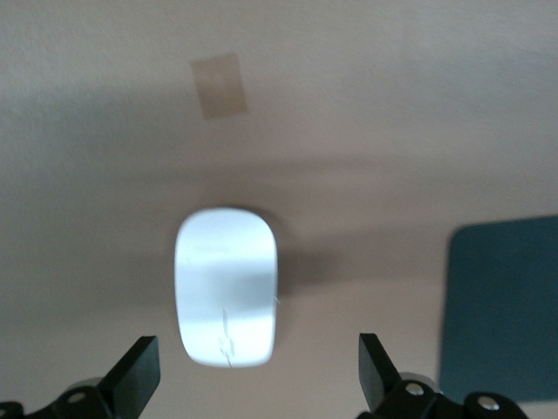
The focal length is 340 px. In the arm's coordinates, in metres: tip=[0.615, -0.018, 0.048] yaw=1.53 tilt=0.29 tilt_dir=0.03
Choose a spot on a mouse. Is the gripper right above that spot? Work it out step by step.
Mouse: pixel (227, 298)
Going straight down, the gripper lands at: (262, 290)
Error right in the image: about -0.022 m
Error up in the image: about -0.004 m
Image right, in the arm's axes = (cos(yaw), sin(yaw)) = (cos(1.53), sin(1.53)) = (0.041, 0.999)
Image up, in the arm's axes = (-sin(yaw), cos(yaw)) = (-0.999, 0.041)
Move = error right * image right + error up * image up = -0.022 * (0.041, 0.999) + (-0.004) * (-0.999, 0.041) = (0.003, -0.022) m
Target = tip + move = (0.615, -0.018) + (0.003, -0.022) = (0.618, -0.040) m
Length of the move = sqrt(0.003^2 + (-0.022)^2) = 0.022 m
Lined up (within 0.02 m)? 0.022 >= 0.02, so no
